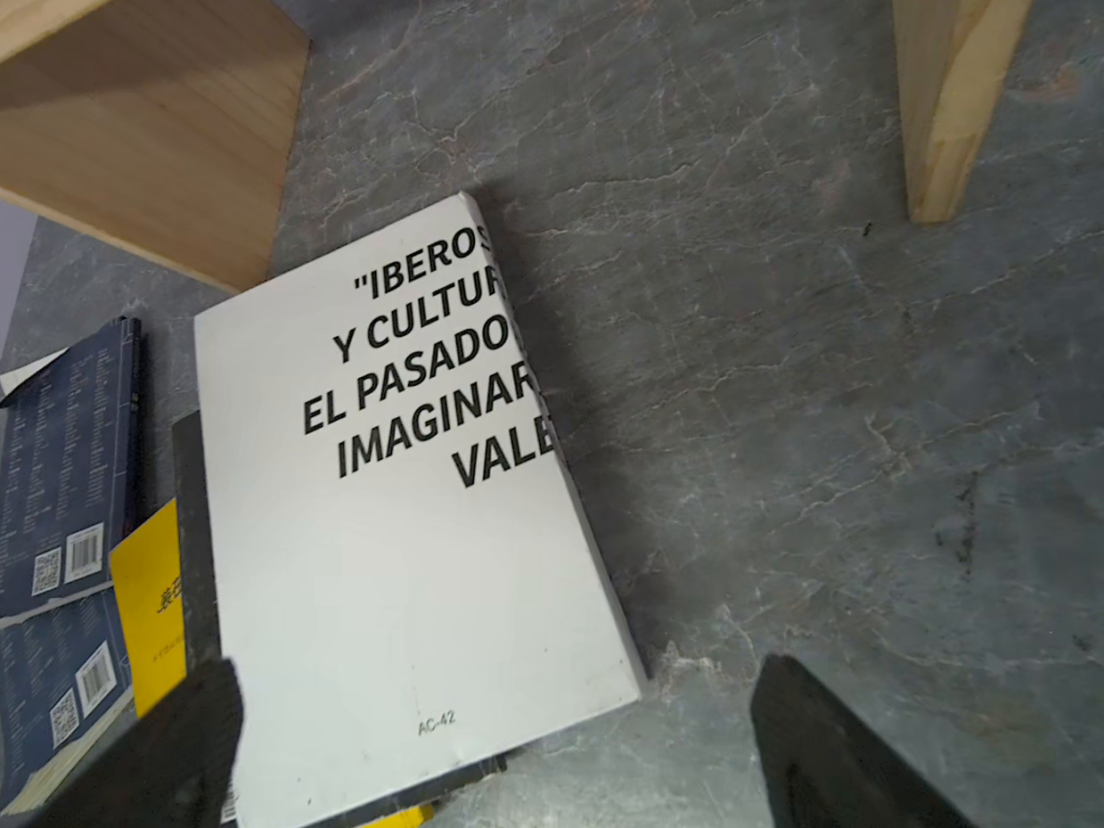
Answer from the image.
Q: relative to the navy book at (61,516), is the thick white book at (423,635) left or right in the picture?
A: right
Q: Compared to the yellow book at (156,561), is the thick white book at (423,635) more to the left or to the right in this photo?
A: right
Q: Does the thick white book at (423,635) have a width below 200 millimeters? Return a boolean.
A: true
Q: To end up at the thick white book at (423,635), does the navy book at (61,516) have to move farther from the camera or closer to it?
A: closer
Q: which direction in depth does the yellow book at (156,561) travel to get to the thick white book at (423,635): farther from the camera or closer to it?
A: closer
